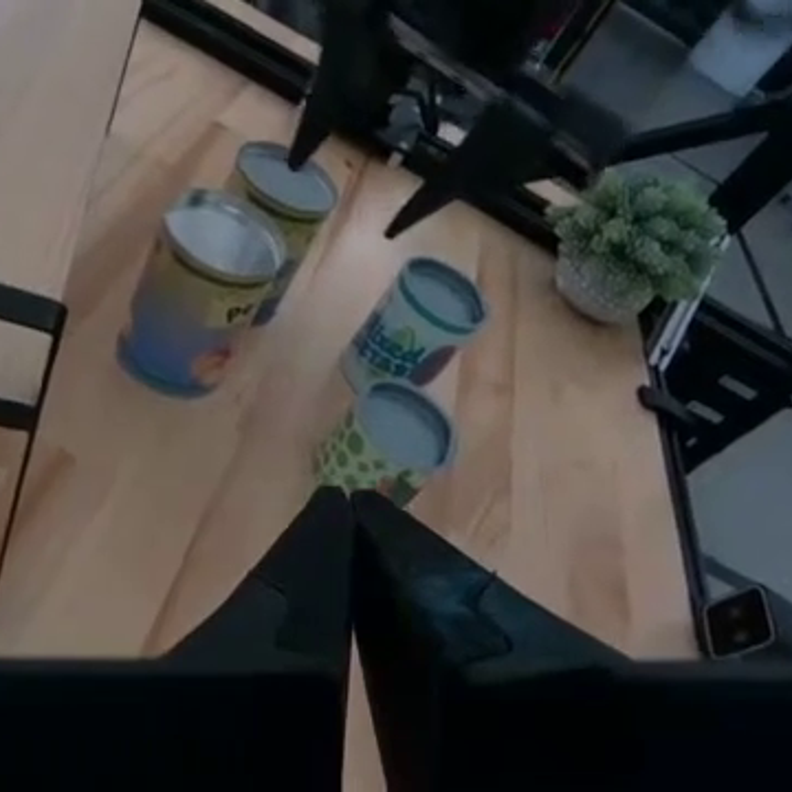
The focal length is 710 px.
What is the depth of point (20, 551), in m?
0.323
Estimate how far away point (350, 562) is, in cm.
7.9
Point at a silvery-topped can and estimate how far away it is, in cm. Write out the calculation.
Position in the image: (427, 315)
Endpoints: (375, 309), (449, 361)
Size in pixels = √((449 - 375)² + (361 - 309)²) = 90 px
True size ≈ 5.8 cm
Distance = focal length × true size / size in pixels = 710 × 5.8 / 90 = 45.8 cm
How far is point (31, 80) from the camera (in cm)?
29.4
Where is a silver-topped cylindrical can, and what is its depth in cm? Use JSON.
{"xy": [216, 251], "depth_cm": 35.8}
